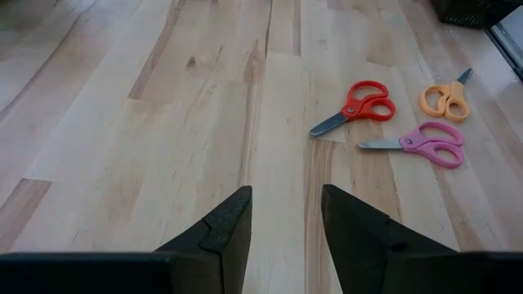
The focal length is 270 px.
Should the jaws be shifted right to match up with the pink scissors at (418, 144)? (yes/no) yes
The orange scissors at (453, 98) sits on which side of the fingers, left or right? Easy: right.
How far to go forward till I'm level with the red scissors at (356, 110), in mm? 179mm along the approach axis.
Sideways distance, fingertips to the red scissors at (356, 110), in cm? Maybe 8.7cm to the right.
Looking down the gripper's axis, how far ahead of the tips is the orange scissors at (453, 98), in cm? 22.0cm from the fingertips.
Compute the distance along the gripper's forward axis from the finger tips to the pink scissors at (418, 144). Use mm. 153mm more.
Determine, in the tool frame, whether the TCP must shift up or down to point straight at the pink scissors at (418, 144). Go down.
